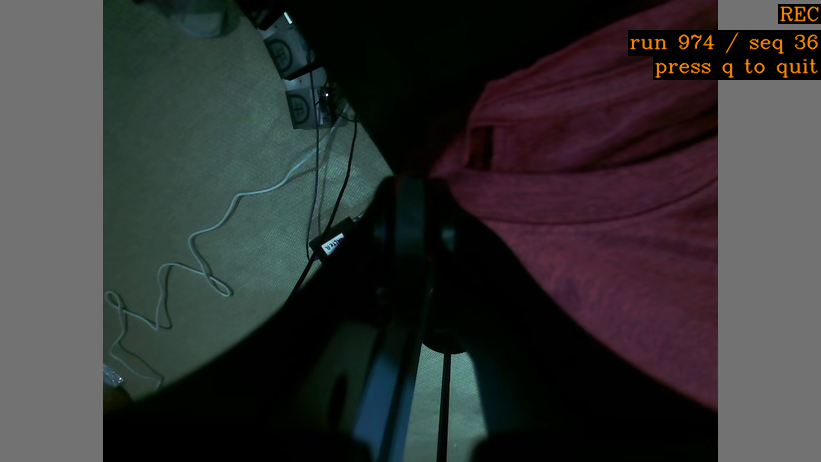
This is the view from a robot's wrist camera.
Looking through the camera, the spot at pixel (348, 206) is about 1.016 m away.
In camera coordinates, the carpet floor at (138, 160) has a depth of 1.048 m.
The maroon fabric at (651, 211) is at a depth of 0.168 m.
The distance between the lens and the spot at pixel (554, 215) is 0.175 m.
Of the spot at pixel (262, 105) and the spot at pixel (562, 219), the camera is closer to the spot at pixel (562, 219).
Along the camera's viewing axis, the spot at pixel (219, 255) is 1.120 m out.
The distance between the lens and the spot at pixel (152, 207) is 1.093 m.
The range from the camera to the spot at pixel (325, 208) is 1.026 m.
